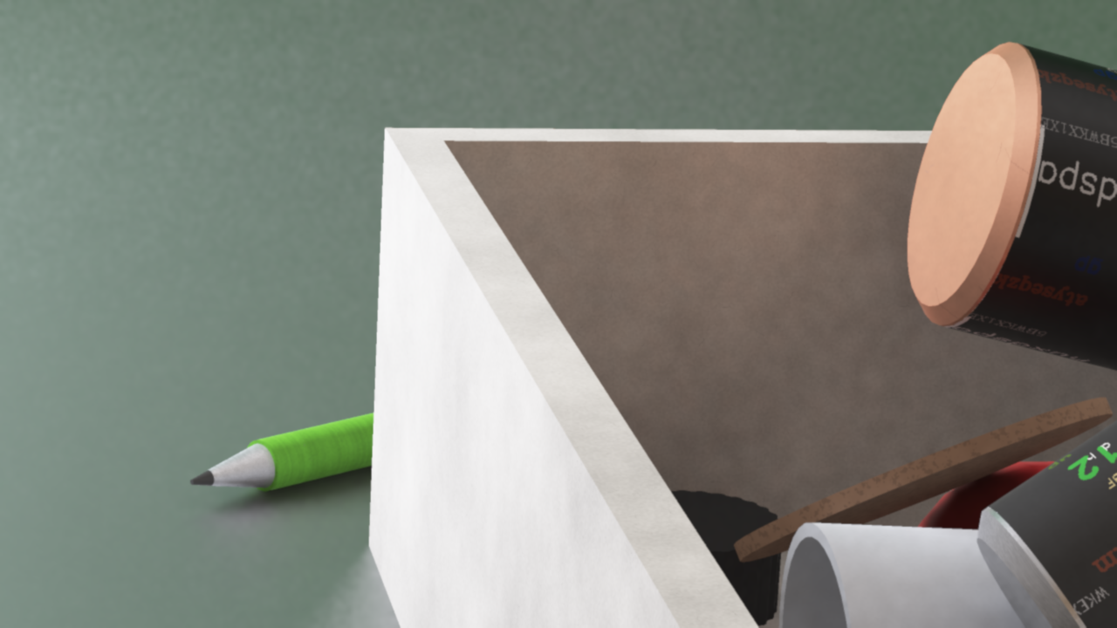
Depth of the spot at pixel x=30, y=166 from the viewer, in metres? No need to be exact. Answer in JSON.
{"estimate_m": 1.34}

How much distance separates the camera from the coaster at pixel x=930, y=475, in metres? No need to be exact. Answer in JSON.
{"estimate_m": 0.74}

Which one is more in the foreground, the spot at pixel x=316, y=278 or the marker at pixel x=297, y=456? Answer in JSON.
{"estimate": "marker at pixel x=297, y=456"}

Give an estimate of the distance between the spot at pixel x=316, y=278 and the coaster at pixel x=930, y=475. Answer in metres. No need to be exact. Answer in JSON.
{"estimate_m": 0.50}

